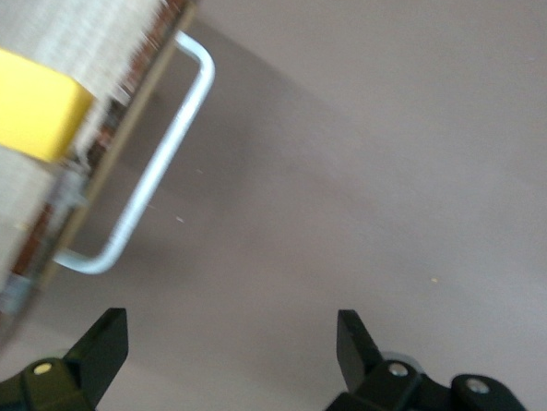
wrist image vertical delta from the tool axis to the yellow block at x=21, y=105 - 10.7 centimeters up.
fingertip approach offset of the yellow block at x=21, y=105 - 3.7 centimeters.
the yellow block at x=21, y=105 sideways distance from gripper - 11.6 centimeters left.
